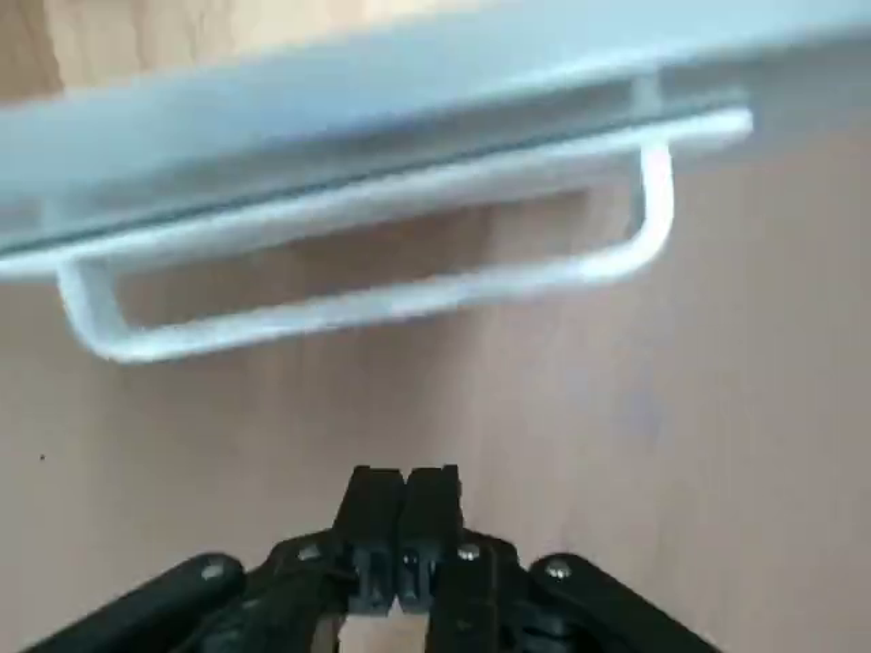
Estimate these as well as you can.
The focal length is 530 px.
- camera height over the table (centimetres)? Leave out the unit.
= 39.5
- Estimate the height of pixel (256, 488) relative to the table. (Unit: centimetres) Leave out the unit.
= 0.0
